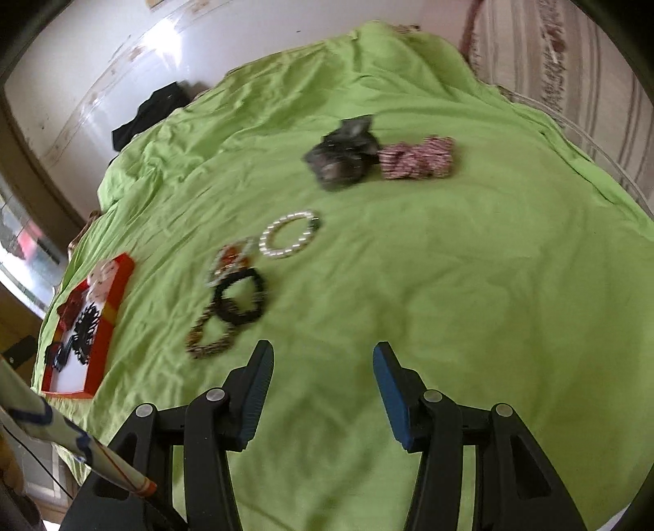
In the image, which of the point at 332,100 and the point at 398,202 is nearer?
the point at 398,202

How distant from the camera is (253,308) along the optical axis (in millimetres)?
219

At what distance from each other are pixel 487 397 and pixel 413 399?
0.250 feet

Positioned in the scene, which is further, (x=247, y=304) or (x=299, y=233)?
(x=299, y=233)

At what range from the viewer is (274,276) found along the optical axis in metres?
0.236

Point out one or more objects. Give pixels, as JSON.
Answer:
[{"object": "leopard hair tie", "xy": [209, 337]}, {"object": "patterned pole", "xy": [61, 432]}]

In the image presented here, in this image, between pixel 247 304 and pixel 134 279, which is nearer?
pixel 247 304

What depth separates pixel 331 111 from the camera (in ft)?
1.355

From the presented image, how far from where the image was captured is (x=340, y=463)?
0.118m

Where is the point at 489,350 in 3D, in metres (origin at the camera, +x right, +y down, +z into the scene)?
(0.104, 0.043, 0.128)

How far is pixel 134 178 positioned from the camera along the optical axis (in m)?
0.544

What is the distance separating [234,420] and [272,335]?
12.6cm

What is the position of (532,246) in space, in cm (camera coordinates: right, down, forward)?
(17.9, -3.1, 15.7)

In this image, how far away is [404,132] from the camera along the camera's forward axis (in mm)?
311

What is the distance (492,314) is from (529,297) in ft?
0.125

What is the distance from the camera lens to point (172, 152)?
488 millimetres

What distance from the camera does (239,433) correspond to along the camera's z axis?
0.213 feet

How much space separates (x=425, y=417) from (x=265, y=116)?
0.560 meters
